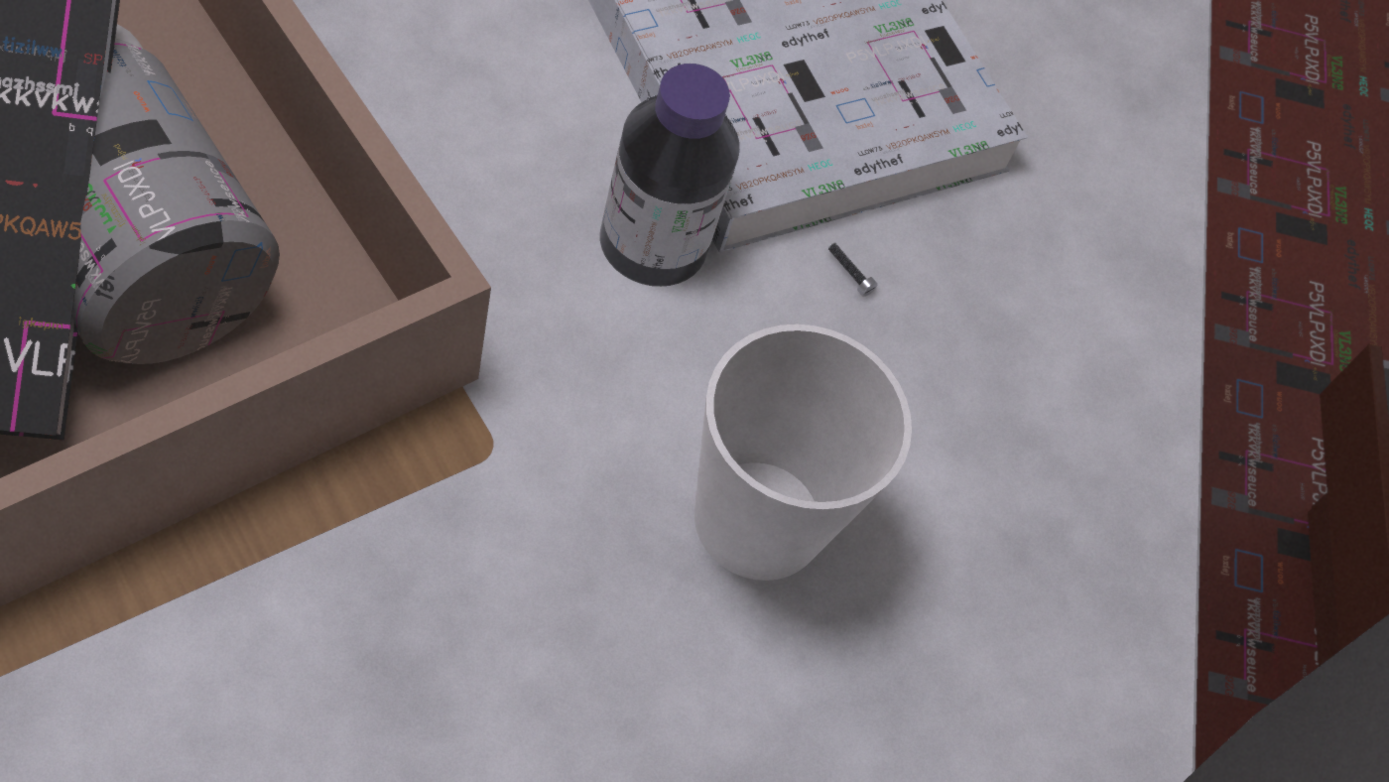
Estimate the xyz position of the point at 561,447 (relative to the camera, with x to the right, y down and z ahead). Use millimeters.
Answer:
(-59, 25, 769)

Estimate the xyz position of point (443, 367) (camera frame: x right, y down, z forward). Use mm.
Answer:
(-107, -10, 749)

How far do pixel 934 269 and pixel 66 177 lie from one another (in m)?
0.400

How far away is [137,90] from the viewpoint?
718mm

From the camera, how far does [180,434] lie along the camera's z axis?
2.174 ft

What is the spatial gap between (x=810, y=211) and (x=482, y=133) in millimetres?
162

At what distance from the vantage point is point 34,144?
0.689 meters

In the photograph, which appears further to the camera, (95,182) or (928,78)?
(928,78)

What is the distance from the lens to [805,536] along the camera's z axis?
698 mm

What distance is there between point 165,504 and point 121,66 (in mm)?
182

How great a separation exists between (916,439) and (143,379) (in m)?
0.342

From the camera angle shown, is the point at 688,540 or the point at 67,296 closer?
the point at 67,296

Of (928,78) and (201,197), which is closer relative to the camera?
(201,197)

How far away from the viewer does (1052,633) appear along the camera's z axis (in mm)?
766

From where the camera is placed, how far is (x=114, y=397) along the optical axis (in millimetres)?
740

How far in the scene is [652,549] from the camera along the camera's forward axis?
29.61 inches

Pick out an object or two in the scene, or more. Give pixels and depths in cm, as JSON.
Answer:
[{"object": "jar", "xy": [163, 224], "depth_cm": 68.4}, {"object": "bolt", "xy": [853, 271], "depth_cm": 83.6}]

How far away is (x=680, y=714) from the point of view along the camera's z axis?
71.7 centimetres
